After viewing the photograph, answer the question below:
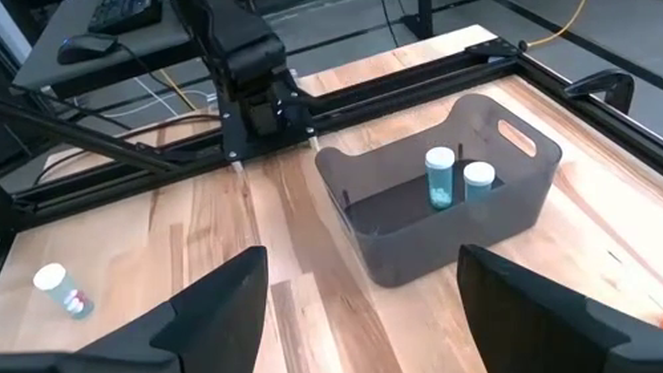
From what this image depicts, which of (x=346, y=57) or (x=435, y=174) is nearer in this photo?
(x=435, y=174)

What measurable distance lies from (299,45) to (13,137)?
1.731 metres

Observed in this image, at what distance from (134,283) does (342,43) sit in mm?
2495

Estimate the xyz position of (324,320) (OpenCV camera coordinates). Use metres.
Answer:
(-0.006, 0.118, 0.376)

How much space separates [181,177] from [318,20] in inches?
108.64

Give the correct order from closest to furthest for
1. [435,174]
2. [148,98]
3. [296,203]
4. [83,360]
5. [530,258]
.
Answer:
[83,360] → [530,258] → [435,174] → [296,203] → [148,98]

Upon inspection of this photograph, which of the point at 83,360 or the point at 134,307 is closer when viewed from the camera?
the point at 83,360

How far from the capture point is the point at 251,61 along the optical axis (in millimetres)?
491

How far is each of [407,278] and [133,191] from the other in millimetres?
383

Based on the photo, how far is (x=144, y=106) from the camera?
246.7 cm

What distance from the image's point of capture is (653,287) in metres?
0.342

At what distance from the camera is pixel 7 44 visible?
2.614 metres

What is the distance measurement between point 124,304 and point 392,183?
1.010ft

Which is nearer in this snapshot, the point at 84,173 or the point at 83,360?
the point at 83,360

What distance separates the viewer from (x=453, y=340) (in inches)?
13.41

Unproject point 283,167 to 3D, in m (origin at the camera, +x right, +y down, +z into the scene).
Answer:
(-0.061, -0.024, 0.551)

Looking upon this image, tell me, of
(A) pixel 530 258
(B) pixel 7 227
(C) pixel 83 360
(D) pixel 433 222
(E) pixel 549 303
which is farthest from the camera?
(B) pixel 7 227

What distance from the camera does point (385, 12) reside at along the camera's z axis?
2.897 metres

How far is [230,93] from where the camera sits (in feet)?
1.740

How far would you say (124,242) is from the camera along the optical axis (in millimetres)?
501

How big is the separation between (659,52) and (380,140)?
2.199 m

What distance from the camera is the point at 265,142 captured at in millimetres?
563

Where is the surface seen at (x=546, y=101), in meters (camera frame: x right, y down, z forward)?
(0.274, -0.109, 0.548)
